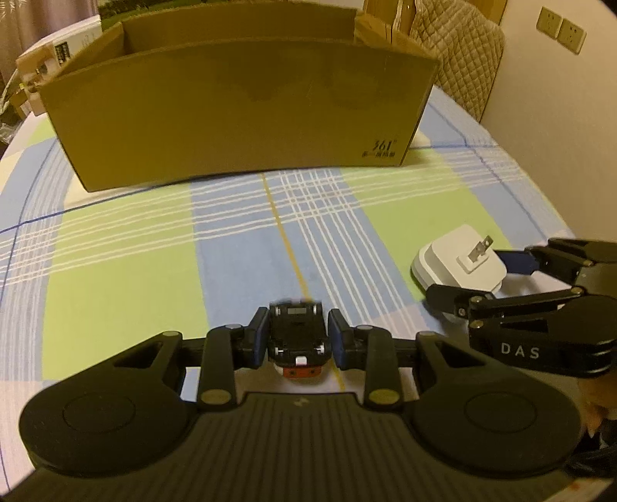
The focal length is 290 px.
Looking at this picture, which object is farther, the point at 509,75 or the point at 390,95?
the point at 509,75

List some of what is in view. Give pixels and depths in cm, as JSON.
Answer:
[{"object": "large open cardboard box", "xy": [238, 115], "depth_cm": 20.7}, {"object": "small black toy car", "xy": [296, 327], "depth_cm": 14.6}]

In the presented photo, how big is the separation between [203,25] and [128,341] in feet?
1.229

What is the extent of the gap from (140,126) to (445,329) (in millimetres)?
285

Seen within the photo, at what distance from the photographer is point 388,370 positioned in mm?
73

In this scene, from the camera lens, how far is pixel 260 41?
157 millimetres

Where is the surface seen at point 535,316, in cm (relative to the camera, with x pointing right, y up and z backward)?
(11.1, -3.3, -9.9)

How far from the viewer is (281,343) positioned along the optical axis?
0.458ft

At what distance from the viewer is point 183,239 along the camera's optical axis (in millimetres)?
218

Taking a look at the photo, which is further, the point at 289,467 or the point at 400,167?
the point at 400,167

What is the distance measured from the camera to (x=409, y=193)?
0.270 meters

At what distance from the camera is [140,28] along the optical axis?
0.840ft

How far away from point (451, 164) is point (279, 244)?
0.789ft

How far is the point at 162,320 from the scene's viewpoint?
0.582 feet

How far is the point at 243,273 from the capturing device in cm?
20.5

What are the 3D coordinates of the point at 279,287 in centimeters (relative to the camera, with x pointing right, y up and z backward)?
(-1.5, -3.0, -20.1)

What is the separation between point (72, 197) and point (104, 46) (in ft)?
0.592

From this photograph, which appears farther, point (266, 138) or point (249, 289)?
point (266, 138)
